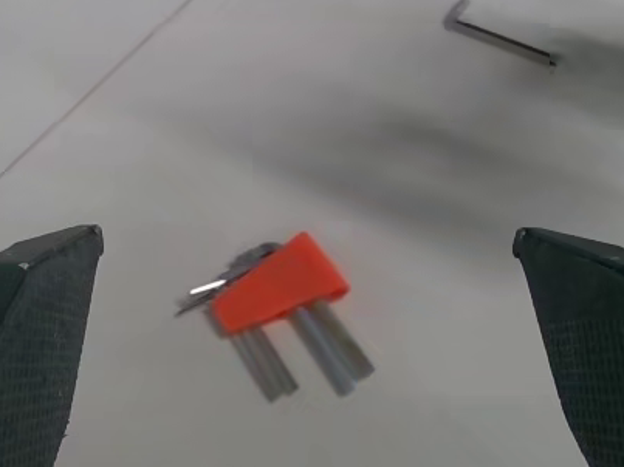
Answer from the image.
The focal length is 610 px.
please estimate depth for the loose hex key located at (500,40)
Close to 339 millimetres.
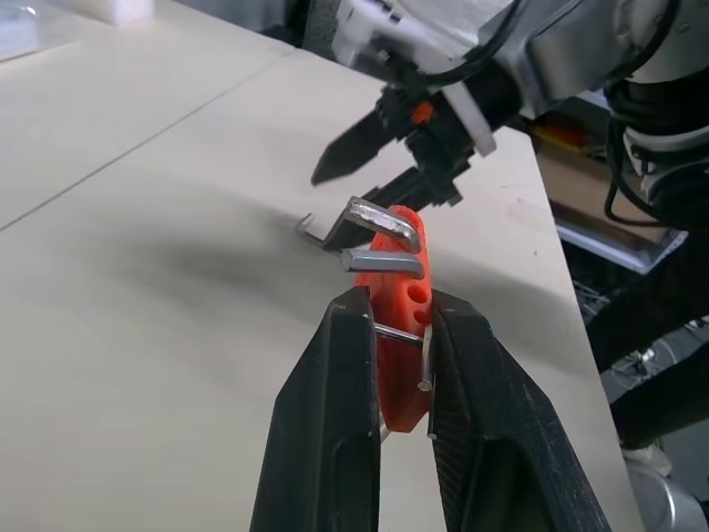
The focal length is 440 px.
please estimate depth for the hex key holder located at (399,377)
Close to 84 millimetres.
